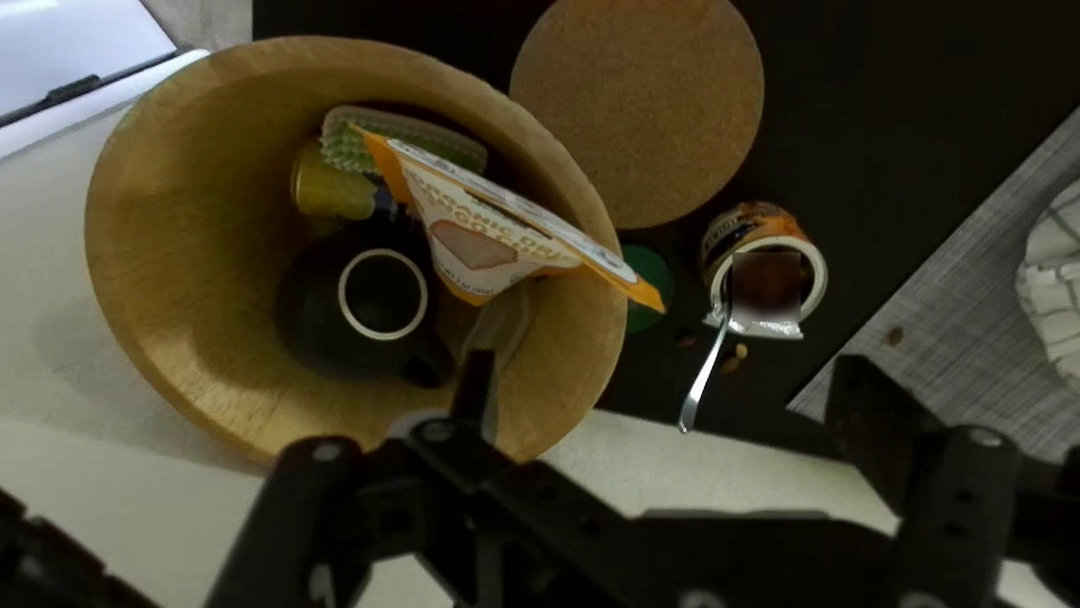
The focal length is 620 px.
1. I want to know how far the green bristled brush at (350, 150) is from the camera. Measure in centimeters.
about 39.5 cm
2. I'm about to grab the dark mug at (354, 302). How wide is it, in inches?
about 4.3 in
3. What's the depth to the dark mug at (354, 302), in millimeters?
about 389 mm
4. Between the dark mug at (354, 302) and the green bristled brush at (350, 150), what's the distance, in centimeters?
about 9.7 cm
